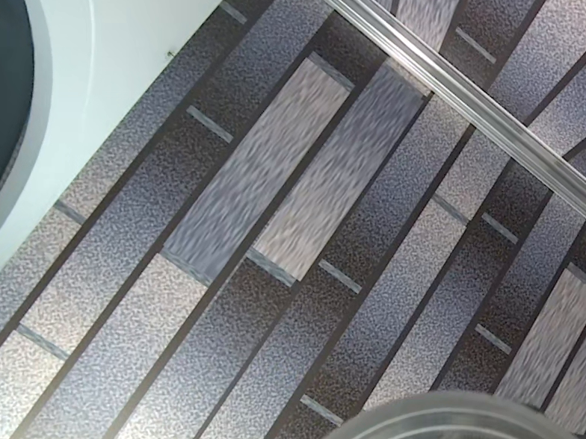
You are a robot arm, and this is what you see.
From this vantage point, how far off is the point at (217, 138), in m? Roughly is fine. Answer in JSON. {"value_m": 0.81}
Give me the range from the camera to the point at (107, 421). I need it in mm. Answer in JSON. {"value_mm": 751}
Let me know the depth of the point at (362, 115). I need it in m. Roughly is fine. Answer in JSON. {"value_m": 0.82}
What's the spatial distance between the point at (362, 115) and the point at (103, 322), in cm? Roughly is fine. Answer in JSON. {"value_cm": 46}
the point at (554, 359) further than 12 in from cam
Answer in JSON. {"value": true}
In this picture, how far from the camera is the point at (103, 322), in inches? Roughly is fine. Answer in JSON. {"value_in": 31}
